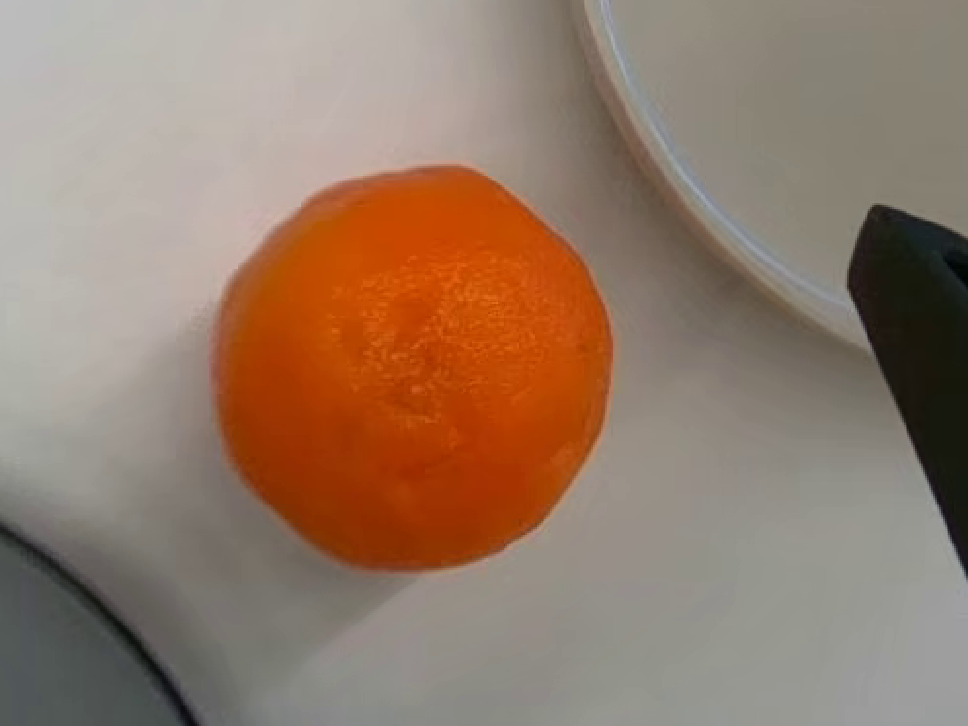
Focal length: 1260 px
the orange physical width ... 7 cm
the orange depth ... 20 cm
